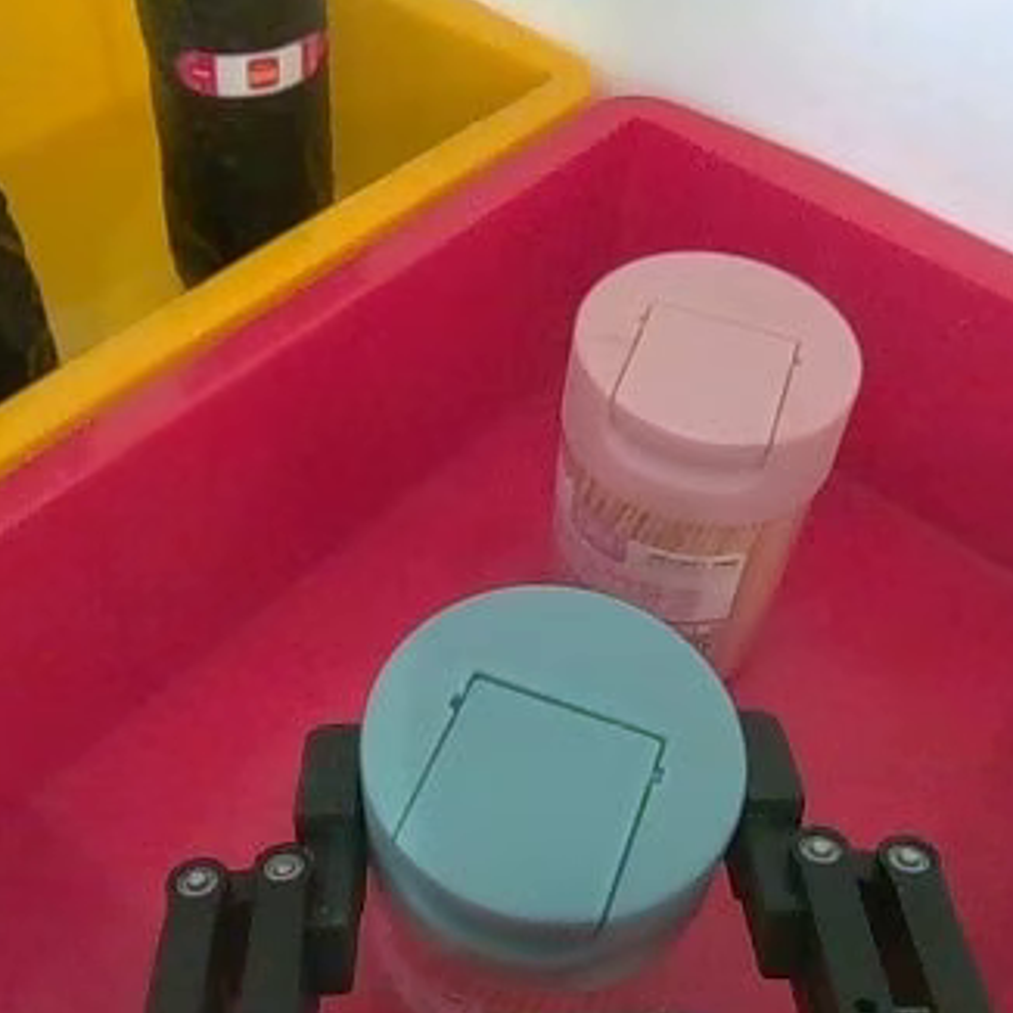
Give me the width of the grey-blue lid, please.
Answer:
Around 4.7 cm.
Which is at a greater distance from the camera, the pink-lidded jar or the grey-blue lid?
Answer:
The pink-lidded jar.
